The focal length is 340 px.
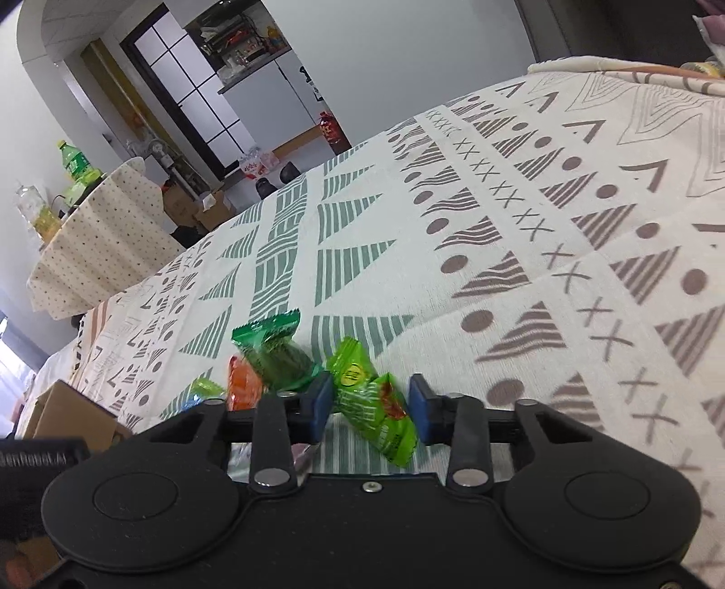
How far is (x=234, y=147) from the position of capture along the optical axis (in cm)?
280.3

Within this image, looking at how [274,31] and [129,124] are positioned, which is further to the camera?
[129,124]

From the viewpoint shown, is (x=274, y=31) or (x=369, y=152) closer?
(x=369, y=152)

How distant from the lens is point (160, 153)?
240.3 centimetres

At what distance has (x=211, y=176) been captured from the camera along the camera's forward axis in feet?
9.676

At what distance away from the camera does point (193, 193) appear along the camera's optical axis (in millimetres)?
2653

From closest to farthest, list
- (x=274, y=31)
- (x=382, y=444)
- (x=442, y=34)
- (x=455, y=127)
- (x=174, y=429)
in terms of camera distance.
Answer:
(x=174, y=429) → (x=382, y=444) → (x=455, y=127) → (x=442, y=34) → (x=274, y=31)

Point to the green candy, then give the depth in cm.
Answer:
(372,403), 13.0 cm

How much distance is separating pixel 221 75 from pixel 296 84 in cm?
71.5

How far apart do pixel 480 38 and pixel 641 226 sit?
134.7cm

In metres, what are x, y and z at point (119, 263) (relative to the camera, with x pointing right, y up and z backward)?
(-0.677, 0.093, -0.723)

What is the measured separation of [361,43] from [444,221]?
4.088 feet

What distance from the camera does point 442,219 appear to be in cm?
24.5

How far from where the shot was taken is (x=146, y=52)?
1951mm

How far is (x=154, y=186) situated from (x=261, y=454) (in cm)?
106.1

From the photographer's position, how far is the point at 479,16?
36.95 inches

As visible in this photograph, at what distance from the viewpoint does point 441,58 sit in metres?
1.091

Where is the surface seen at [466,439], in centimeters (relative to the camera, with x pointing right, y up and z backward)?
(2.2, -3.3, -7.1)
